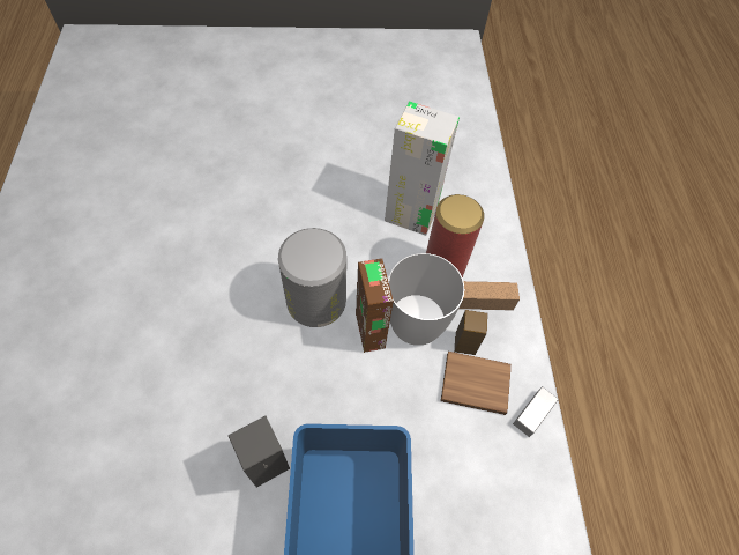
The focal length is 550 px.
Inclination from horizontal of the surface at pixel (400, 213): 90 deg
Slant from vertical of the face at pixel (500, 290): 90 deg
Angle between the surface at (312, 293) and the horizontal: 90 deg
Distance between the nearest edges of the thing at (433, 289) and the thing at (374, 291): 0.005 metres
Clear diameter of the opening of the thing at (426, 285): 0.081 metres
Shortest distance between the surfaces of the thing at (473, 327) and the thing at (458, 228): 0.057 metres
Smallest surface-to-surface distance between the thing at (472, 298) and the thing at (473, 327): 0.032 metres
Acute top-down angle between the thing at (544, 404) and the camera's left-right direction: 48 deg
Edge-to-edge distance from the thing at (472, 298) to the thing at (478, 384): 0.062 metres
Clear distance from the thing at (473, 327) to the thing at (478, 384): 0.004 metres
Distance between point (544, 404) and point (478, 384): 0.074 metres
